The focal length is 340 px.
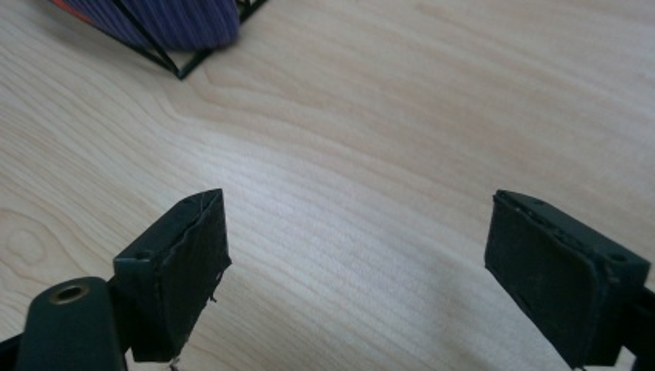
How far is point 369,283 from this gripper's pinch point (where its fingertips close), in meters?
0.041

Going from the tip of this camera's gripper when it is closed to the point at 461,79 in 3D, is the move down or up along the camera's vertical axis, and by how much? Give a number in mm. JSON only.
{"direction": "up", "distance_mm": 61}

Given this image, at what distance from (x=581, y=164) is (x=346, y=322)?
0.399 ft

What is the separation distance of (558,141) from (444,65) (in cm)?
6.6

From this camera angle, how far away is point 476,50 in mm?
178

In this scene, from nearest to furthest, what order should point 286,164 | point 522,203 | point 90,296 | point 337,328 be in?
point 90,296 < point 522,203 < point 337,328 < point 286,164

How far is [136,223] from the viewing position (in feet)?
0.514

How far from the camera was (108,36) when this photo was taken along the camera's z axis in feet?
0.711

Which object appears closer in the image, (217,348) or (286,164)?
(217,348)

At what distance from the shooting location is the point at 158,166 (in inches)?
6.65

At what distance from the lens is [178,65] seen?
0.198 meters

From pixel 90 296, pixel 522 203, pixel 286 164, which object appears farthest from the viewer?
pixel 286 164

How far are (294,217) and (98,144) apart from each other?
118 mm

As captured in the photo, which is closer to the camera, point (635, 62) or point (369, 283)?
point (369, 283)

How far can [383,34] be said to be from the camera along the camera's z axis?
0.190m

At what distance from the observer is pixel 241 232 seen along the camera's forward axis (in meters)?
0.149

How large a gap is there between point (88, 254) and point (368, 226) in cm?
12.8

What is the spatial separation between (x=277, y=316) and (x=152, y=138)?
0.114 meters

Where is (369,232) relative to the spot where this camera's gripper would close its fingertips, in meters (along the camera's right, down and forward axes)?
(0.009, 0.014, 0.031)

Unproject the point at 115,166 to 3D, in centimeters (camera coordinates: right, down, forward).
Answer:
(-10.9, -1.0, 17.2)

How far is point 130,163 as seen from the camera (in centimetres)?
17.1

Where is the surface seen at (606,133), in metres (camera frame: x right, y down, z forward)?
(0.126, -0.023, 0.150)

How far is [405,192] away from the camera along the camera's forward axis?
149 millimetres

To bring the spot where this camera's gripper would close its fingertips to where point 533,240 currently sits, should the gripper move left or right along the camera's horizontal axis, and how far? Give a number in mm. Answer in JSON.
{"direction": "right", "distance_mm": 40}

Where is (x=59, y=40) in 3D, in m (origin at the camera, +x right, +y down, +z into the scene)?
(-0.177, -0.095, 0.220)

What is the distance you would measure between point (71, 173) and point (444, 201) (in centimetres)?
18.5

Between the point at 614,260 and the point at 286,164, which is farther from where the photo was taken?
the point at 286,164
